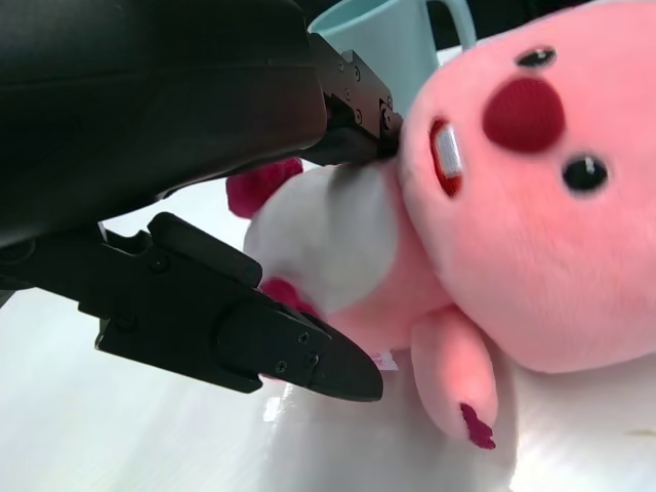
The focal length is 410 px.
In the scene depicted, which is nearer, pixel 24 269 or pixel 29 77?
pixel 29 77

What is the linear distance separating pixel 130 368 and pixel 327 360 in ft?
0.667

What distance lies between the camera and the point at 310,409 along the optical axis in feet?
0.598

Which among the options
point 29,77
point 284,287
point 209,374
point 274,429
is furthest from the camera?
point 274,429

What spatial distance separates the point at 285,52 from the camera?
7.7cm

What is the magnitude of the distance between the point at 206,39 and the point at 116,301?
0.053 m

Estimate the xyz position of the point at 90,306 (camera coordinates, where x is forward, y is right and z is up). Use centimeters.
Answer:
(7.8, -4.7, -1.2)

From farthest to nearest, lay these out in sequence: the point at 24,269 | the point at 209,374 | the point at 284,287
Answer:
the point at 284,287, the point at 209,374, the point at 24,269

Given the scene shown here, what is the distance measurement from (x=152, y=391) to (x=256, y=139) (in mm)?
212

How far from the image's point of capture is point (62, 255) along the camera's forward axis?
7.4 cm

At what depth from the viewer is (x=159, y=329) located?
86 millimetres

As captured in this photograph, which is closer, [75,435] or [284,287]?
[284,287]

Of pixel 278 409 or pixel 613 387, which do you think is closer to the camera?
pixel 613 387

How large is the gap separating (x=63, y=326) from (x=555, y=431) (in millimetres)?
363

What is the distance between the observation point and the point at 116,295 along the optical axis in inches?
3.19

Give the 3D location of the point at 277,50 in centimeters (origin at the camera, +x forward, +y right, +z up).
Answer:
(7.6, -1.1, 3.7)

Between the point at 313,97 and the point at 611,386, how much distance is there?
14.2 cm

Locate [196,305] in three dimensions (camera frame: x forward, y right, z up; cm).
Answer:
(8.9, -3.0, -1.3)

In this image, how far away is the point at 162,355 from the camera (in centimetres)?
8.7

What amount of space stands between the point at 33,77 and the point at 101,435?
0.775 ft

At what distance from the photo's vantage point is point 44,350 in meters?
0.321

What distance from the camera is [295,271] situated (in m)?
0.137

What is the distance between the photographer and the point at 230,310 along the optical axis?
9.3 centimetres
